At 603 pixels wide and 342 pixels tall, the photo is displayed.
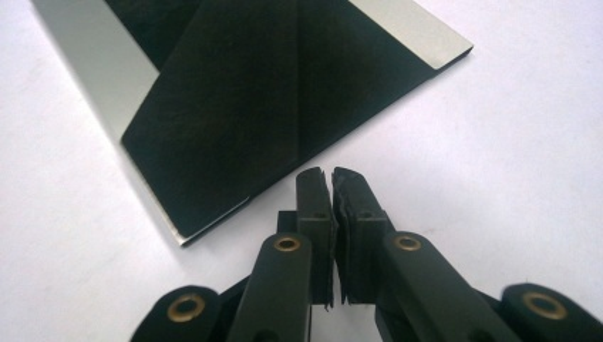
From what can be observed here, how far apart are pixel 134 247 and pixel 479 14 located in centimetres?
20.2

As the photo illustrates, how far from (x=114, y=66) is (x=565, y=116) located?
0.21 metres

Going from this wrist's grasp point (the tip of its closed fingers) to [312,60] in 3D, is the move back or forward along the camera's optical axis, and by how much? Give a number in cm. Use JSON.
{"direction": "forward", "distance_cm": 3.4}

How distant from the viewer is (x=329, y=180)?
109 millimetres

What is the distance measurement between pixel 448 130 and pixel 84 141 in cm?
15.3

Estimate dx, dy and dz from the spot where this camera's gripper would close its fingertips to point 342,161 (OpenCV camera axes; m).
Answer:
(0.008, -0.010, 0.013)

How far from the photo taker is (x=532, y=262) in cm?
11.1

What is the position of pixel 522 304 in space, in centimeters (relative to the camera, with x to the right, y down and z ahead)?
(3.8, 2.3, 5.2)

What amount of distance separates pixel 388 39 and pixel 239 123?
0.288ft

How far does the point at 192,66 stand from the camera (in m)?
0.14

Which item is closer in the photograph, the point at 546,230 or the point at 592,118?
the point at 546,230

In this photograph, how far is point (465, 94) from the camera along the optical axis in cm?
14.4

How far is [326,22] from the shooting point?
0.16 metres

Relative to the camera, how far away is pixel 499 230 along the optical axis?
0.380ft

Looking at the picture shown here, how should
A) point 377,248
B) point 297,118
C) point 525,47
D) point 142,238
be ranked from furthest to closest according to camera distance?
point 525,47
point 297,118
point 142,238
point 377,248

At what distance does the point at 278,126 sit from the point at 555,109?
0.421ft

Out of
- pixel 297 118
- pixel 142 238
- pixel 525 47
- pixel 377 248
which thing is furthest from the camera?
pixel 525 47

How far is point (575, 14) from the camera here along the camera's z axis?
0.17 meters

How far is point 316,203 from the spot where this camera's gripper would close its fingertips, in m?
0.03

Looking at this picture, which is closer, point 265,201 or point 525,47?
point 265,201

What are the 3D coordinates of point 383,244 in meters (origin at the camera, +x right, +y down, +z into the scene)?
(0.018, 0.016, 0.067)

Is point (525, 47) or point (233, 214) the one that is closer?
point (233, 214)

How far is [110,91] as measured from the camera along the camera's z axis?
0.14m

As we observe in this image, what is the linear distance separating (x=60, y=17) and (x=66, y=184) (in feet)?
0.32

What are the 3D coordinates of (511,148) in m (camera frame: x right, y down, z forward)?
(0.090, -0.009, 0.132)

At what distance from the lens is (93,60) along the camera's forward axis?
0.14 m

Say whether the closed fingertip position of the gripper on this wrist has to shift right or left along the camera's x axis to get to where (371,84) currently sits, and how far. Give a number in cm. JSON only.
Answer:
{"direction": "right", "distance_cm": 2.4}
